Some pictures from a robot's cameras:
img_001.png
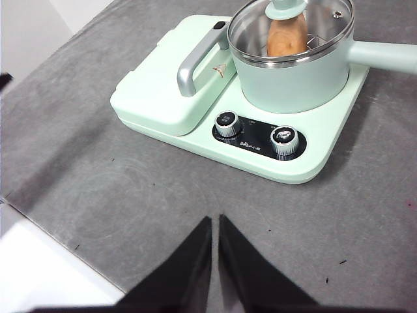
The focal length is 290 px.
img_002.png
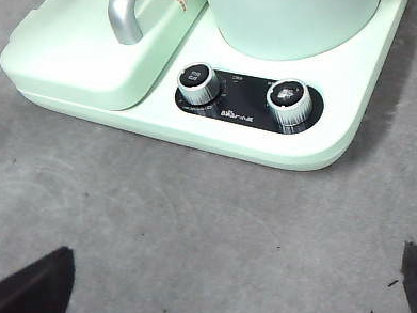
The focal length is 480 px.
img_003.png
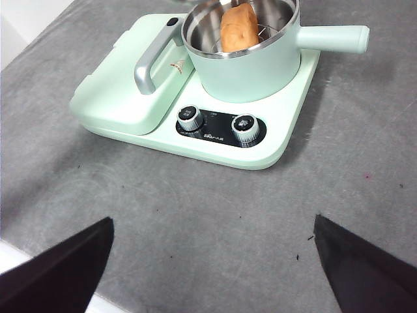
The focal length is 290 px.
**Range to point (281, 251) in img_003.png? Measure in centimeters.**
34.1

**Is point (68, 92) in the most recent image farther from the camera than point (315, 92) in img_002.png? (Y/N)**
Y

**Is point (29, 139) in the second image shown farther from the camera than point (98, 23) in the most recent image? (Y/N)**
N

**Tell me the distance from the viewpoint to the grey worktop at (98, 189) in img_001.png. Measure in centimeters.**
49.2

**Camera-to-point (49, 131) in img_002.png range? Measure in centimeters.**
53.5

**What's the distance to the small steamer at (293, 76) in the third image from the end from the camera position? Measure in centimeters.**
35.1

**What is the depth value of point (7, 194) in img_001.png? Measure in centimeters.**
54.9

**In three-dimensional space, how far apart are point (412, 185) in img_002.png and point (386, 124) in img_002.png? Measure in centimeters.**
6.3

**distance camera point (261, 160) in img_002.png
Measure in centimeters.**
38.6

